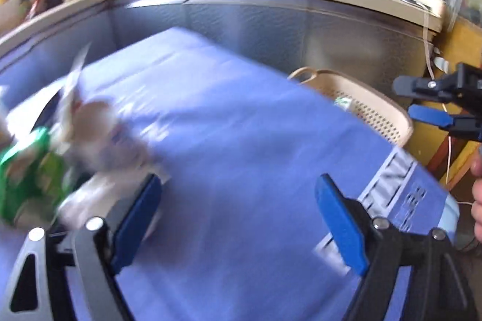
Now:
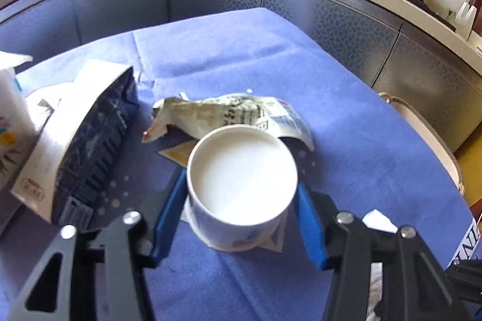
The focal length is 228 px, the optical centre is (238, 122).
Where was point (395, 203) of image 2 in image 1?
[259, 143]
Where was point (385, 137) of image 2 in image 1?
[253, 95]
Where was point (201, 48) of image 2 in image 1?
[117, 73]
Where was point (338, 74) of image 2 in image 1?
[218, 61]
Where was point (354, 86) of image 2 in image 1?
[232, 65]
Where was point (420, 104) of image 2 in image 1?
[355, 70]
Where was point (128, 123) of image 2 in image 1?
hidden
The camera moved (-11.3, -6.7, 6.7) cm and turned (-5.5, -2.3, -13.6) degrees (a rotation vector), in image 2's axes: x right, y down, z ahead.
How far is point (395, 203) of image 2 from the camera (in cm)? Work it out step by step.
Same point in image 1: (259, 143)
Lens distortion: too large to triangulate
Depth ≈ 15.6 cm
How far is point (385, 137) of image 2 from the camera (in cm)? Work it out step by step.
Same point in image 1: (253, 95)
Lens distortion: too large to triangulate
Depth ≈ 20.0 cm
